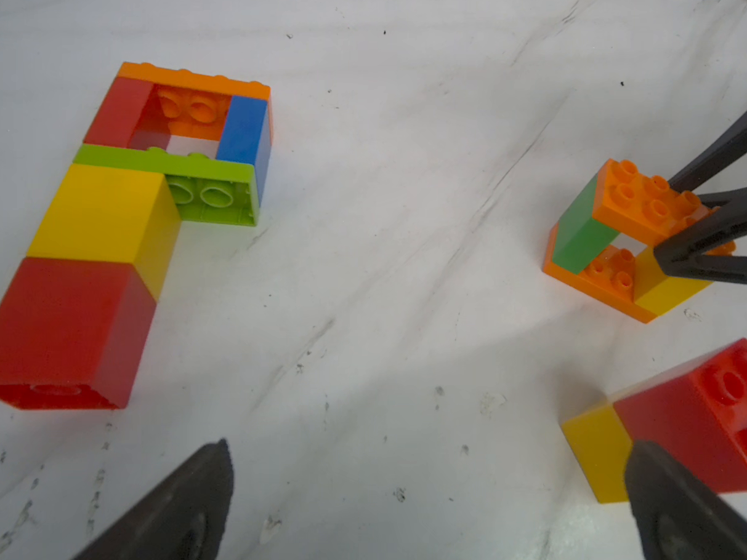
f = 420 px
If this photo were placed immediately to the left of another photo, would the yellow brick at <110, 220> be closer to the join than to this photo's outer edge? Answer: no
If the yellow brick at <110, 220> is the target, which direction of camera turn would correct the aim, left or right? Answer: left
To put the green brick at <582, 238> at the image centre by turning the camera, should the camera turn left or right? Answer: right
